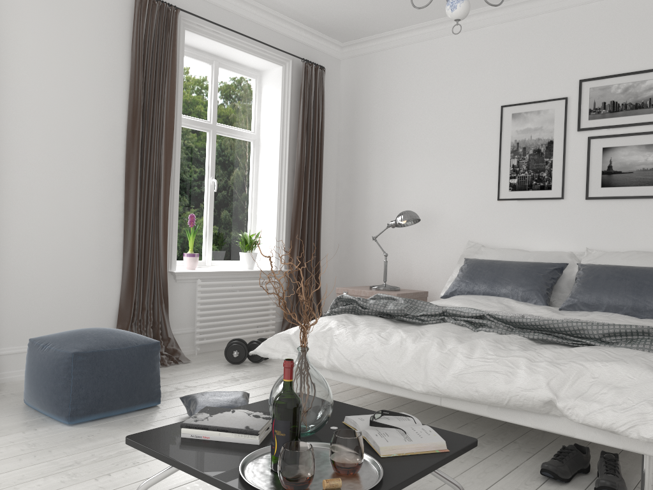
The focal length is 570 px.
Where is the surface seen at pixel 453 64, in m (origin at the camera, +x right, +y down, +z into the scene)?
(1.16, -1.64, 5.14)

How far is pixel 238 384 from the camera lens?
3.70 m

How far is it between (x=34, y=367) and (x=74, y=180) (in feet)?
4.75

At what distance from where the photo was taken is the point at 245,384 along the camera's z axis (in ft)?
12.2

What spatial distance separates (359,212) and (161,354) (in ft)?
8.29

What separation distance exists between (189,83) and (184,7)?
68 centimetres

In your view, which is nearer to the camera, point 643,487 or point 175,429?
point 175,429

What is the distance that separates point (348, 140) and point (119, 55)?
2.53 metres

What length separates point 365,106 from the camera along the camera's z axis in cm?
578

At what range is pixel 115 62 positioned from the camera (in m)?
4.05

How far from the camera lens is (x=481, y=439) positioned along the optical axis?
9.22 feet

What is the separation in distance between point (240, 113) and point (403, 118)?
157cm

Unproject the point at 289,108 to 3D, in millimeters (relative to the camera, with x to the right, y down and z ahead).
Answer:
(-351, -1309, 5411)

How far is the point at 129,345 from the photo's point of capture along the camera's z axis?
9.85ft

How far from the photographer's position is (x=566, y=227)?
14.7ft

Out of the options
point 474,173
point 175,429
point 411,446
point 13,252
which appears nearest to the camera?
point 411,446

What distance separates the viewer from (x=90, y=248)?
3943 millimetres

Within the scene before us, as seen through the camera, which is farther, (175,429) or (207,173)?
(207,173)

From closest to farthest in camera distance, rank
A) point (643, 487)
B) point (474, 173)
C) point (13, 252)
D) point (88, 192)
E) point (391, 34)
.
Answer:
point (643, 487) → point (13, 252) → point (88, 192) → point (474, 173) → point (391, 34)

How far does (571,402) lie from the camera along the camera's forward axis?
2164mm

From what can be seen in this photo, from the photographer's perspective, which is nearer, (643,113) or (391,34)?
(643,113)

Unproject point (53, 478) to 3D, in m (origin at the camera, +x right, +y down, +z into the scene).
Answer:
(-1.05, 0.90, 2.18)

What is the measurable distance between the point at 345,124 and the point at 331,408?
4.48 metres
